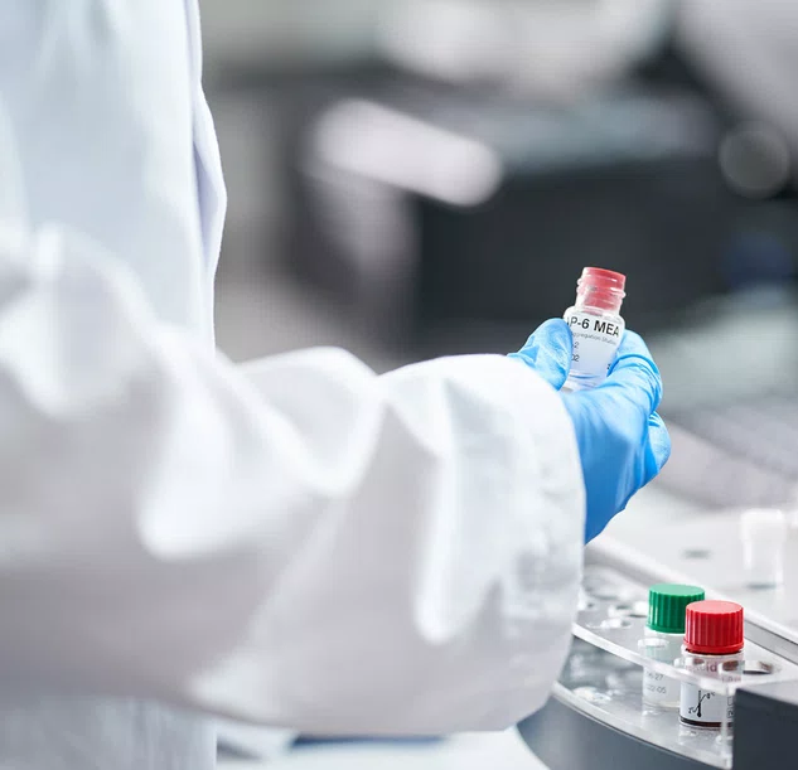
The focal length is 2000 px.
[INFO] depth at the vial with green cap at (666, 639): 78.1 centimeters
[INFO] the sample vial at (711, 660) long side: 4.8 centimeters
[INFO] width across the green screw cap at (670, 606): 2.2 centimeters
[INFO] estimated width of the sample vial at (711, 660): 2.2 centimeters
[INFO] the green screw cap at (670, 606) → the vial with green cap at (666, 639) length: 1.3 centimeters
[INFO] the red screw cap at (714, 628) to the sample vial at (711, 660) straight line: 1.2 centimeters
